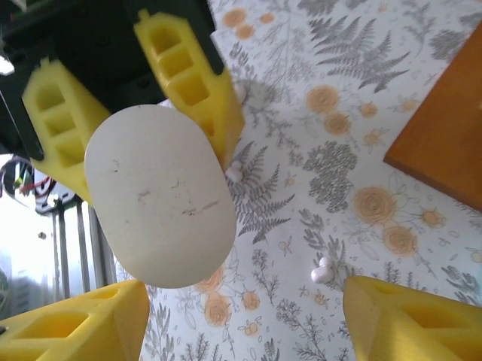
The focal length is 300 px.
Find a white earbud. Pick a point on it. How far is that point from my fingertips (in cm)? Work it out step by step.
Where the fingertips would meet: pixel (246, 292), depth ≈ 9.3 cm
White earbud: pixel (324, 274), depth ≈ 28.2 cm
Ahead = object depth − fingertip depth = 28.2 − 9.3 = 18.9 cm
Right of the fingertips ≈ 7.7 cm
Down from the fingertips ≈ 5.5 cm
Straight-line distance = √(ahead² + right² + down²) = √(18.9² + 7.7² + 5.5²) = 21.1 cm
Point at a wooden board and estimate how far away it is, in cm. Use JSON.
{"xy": [437, 150], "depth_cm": 29.2}
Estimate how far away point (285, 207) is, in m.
0.331
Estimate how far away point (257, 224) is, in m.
0.333
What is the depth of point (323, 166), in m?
0.336
